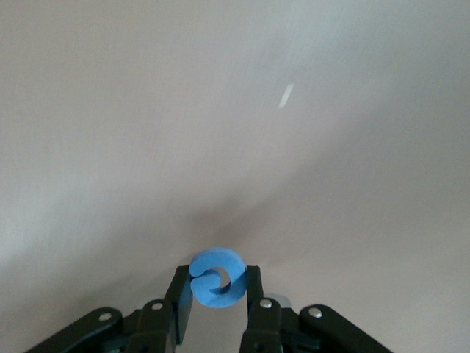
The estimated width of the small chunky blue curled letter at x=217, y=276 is 1.1 in.
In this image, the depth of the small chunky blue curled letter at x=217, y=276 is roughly 5.8 in.
